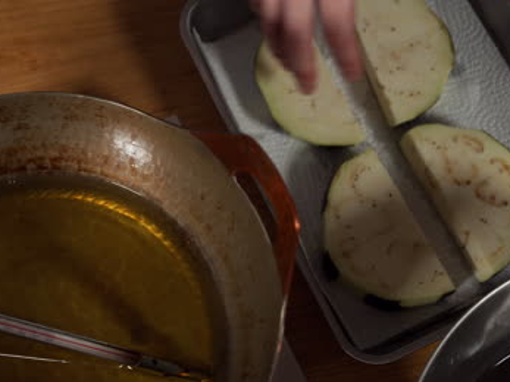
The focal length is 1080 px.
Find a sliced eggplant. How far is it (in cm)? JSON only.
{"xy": [472, 191], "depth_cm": 71.0}
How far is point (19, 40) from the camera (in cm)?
71.4
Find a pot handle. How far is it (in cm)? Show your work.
Pixel: (271, 190)
Edge pixels: (225, 132), (288, 291)
Size in the image = √((288 - 225)² + (291 - 132)²) = 171 px
True size ≈ 9.6 cm
Distance = focal length · true size / size in the image = 1080 · 9.6 / 171 = 60.6 cm
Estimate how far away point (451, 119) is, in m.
0.743
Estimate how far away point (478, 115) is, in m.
0.744
